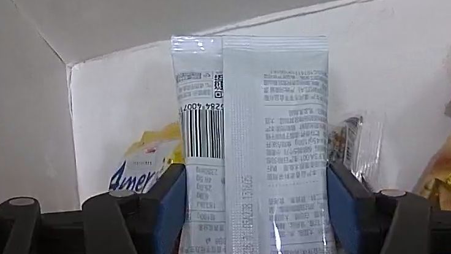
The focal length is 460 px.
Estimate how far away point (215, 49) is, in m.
0.15
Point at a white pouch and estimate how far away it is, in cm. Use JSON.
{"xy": [282, 238], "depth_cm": 13.7}
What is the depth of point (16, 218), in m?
0.08
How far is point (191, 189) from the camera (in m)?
0.14
